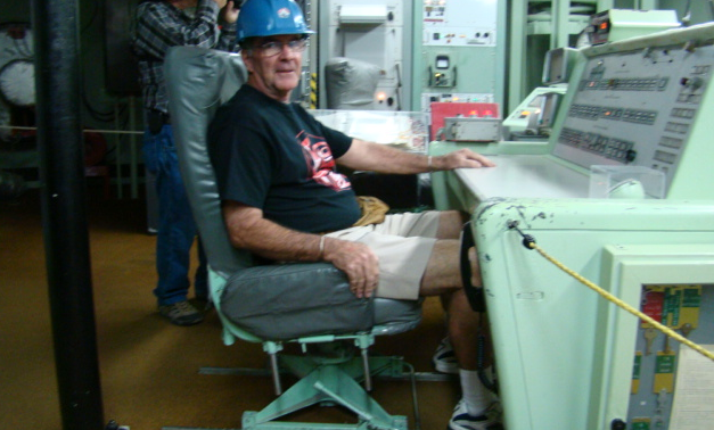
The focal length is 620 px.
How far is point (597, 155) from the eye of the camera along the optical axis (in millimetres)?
1705

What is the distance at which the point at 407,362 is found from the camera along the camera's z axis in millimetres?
2250

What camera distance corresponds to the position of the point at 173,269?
102 inches

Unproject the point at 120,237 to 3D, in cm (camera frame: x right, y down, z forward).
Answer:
(-165, 15, 430)

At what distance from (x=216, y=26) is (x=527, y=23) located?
2.84m

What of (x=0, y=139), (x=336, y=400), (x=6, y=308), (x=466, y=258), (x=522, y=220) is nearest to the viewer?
(x=522, y=220)

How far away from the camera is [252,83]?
5.61ft

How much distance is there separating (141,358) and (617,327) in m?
1.81

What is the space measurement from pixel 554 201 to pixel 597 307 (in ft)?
0.63

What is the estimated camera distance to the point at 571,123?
201 centimetres

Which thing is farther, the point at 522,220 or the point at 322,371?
the point at 322,371

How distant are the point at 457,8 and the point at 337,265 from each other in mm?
3332

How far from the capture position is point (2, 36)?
5.52 metres

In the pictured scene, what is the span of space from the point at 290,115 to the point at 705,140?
1.02m

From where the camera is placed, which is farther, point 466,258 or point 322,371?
point 322,371

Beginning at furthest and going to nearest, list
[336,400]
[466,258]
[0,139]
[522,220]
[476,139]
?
[0,139]
[476,139]
[336,400]
[466,258]
[522,220]

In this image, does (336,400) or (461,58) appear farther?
(461,58)

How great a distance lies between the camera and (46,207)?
1.47 m

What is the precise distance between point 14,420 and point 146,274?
1582 millimetres

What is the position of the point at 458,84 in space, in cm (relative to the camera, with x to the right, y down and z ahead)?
(72, -93, 439)

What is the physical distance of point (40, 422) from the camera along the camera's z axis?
183 cm

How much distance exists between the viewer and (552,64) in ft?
7.47

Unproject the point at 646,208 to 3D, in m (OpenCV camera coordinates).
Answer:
(0.49, -0.01, 1.04)
